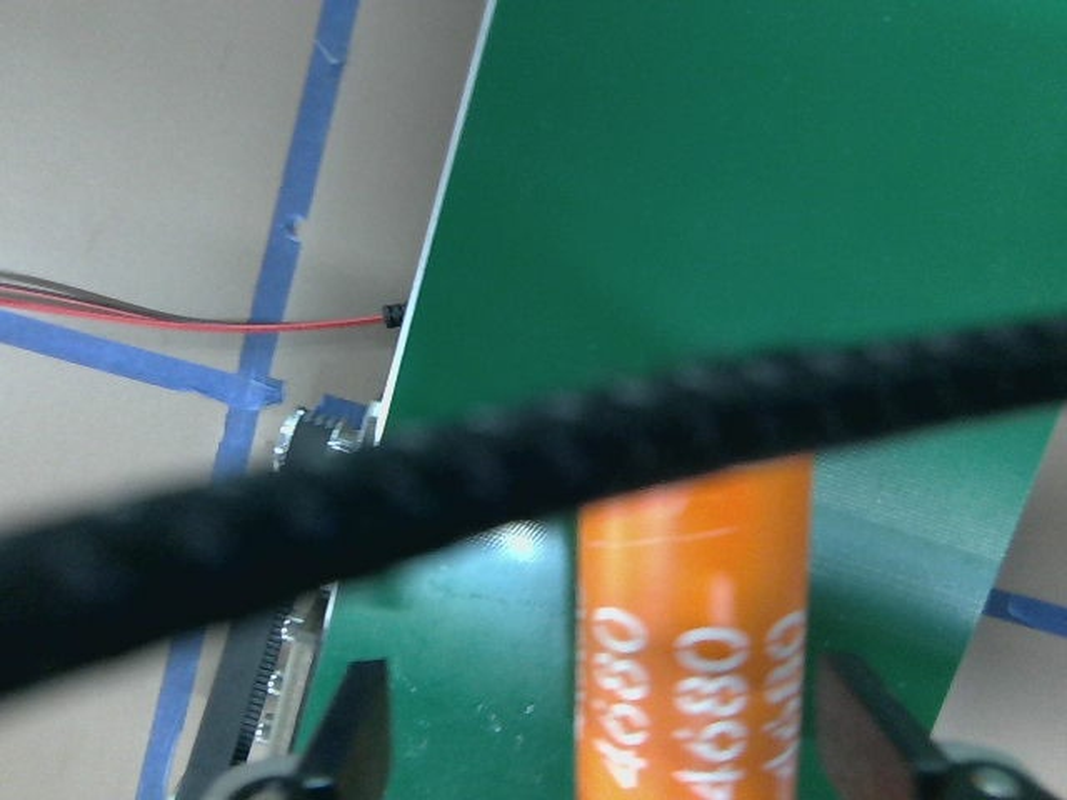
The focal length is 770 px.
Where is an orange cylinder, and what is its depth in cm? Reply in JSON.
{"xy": [694, 565], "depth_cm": 12.4}
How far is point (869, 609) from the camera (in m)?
0.185
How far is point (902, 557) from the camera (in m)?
0.183
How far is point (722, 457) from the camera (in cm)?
15.8
